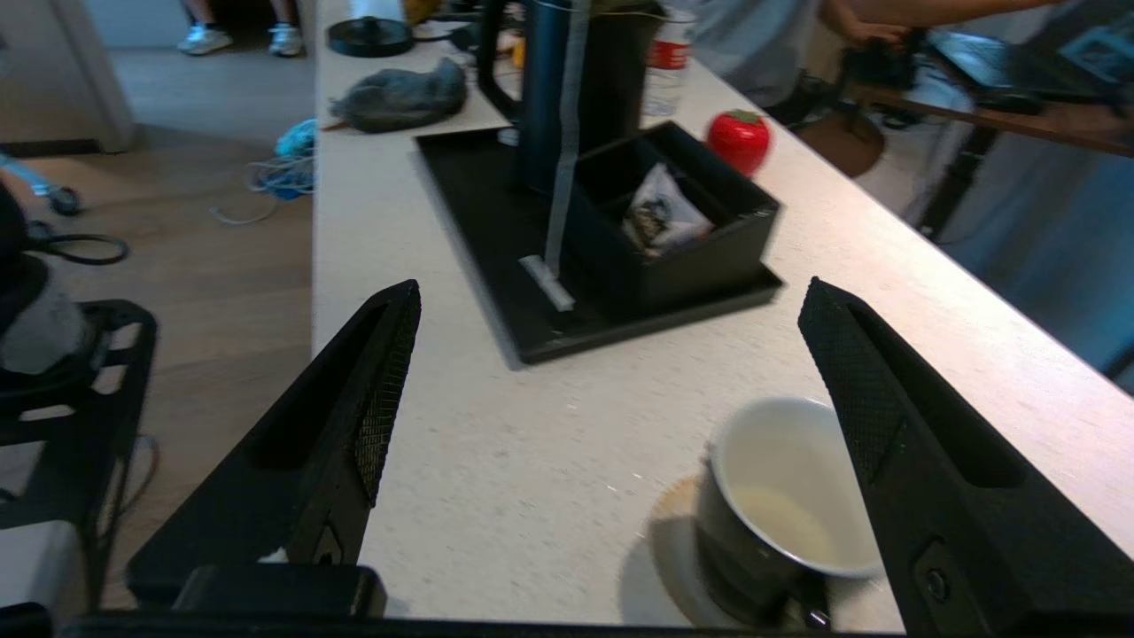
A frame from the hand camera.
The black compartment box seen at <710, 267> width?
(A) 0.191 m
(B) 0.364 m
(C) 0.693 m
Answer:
(A) 0.191 m
